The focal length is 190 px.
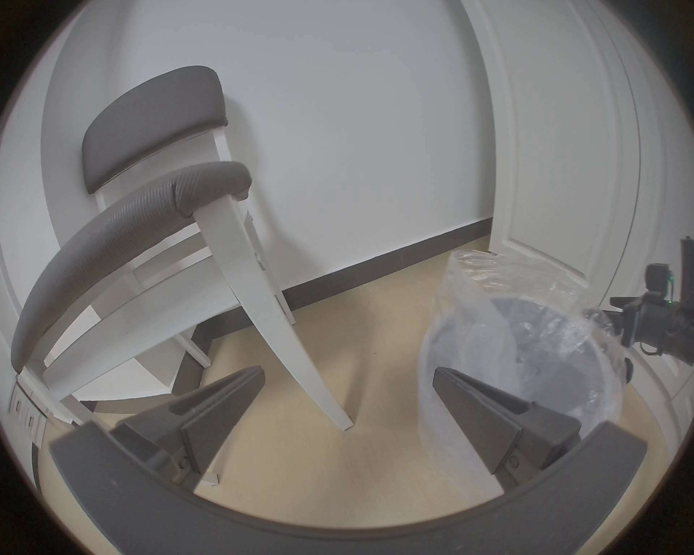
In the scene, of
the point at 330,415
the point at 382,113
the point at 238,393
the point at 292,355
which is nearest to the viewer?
the point at 238,393

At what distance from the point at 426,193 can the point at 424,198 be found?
0.067 feet

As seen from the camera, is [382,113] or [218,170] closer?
[218,170]

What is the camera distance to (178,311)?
0.343 feet

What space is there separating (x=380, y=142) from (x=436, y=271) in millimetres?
491

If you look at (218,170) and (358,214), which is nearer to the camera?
(218,170)

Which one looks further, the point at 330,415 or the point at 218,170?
the point at 330,415

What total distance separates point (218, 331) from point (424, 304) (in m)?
0.727

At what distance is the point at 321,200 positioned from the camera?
0.524 meters

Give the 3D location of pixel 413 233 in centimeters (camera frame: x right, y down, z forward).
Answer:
(25.3, -17.0, 67.6)

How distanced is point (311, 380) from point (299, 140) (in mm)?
545

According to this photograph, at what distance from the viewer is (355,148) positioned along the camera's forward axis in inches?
18.72

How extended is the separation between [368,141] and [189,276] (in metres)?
0.574

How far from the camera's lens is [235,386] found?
0.221 ft

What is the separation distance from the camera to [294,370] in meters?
0.180

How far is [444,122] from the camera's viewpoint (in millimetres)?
494

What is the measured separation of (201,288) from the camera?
11.0 cm

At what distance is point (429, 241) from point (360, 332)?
1.533 feet

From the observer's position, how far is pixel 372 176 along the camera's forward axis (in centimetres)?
53.0

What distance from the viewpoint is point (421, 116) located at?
0.470 metres

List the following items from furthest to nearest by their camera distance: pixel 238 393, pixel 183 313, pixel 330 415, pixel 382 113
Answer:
pixel 382 113
pixel 330 415
pixel 183 313
pixel 238 393

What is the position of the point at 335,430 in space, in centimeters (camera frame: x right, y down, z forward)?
(-2.1, 30.6, 31.3)

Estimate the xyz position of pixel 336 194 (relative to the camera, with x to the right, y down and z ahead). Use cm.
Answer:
(-2.9, -25.0, 52.9)
